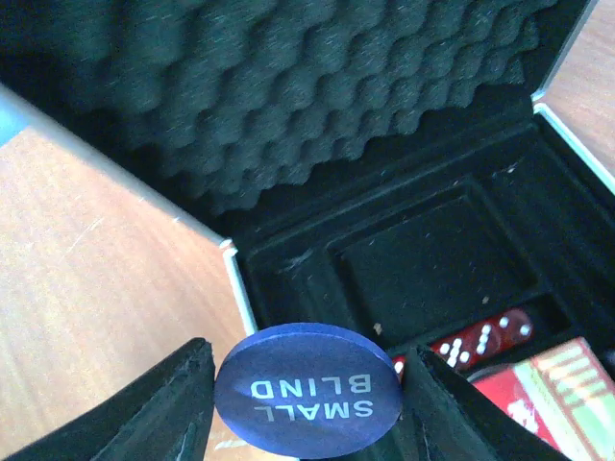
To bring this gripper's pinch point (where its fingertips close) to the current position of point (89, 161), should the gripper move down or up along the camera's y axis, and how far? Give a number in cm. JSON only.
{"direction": "up", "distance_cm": 5.6}

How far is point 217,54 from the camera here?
0.414 ft

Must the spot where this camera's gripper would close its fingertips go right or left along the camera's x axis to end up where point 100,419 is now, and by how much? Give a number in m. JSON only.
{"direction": "left", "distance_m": 0.032}

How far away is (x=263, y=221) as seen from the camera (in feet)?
0.720

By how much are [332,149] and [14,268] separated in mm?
287

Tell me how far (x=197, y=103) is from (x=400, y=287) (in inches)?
5.91

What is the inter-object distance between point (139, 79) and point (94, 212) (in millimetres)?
232

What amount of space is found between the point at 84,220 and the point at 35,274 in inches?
2.23

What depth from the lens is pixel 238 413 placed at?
96 millimetres

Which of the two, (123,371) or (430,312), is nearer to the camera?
(430,312)

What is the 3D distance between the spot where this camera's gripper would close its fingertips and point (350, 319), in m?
0.116

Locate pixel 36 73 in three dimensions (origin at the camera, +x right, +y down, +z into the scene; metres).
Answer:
(-0.074, -0.043, 0.102)

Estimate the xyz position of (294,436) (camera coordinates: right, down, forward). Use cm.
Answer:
(-0.3, 5.5, 9.9)

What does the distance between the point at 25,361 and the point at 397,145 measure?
11.82 inches

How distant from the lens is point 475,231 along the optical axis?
0.223m

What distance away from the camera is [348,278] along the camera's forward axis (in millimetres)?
229

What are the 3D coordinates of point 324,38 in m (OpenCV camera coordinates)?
(0.006, -0.070, 0.139)

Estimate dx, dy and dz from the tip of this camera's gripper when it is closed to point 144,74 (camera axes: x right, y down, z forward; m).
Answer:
(-0.053, -0.082, 0.023)

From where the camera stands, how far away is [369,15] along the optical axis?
0.449ft

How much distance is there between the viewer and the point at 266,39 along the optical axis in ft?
0.425

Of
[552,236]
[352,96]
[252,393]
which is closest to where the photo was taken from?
[252,393]

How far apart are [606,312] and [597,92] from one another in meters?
0.149

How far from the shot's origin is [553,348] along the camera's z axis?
174 mm

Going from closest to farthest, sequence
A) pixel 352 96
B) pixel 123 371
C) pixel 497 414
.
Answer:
pixel 497 414 < pixel 352 96 < pixel 123 371

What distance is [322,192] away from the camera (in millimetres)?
217

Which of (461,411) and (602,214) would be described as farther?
(602,214)

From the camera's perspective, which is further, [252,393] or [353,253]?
[353,253]
